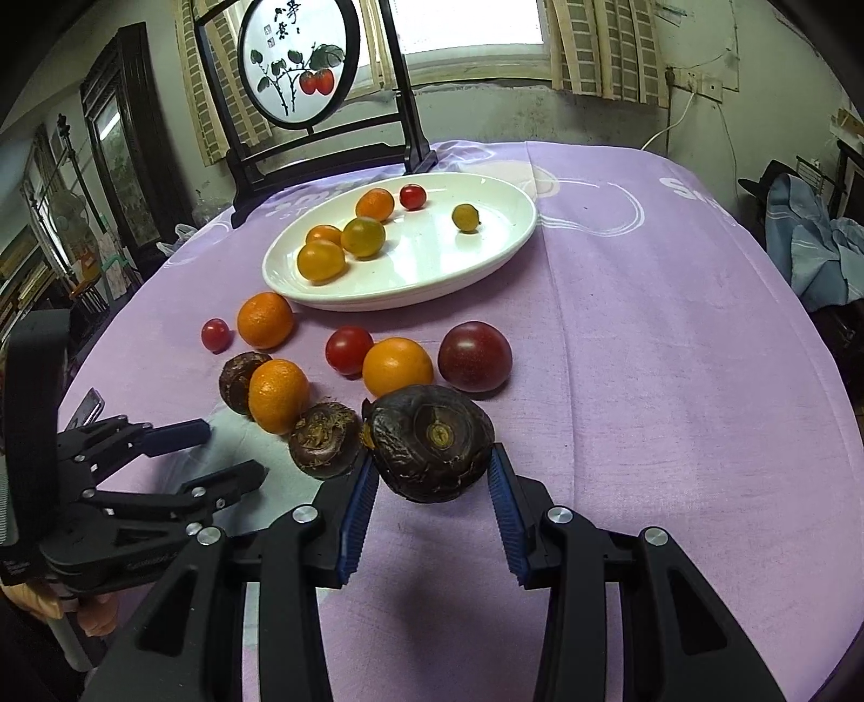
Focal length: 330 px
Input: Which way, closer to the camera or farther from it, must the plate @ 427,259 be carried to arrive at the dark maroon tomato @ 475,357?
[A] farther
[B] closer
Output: [B]
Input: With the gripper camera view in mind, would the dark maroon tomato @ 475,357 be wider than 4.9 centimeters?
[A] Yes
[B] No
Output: [B]
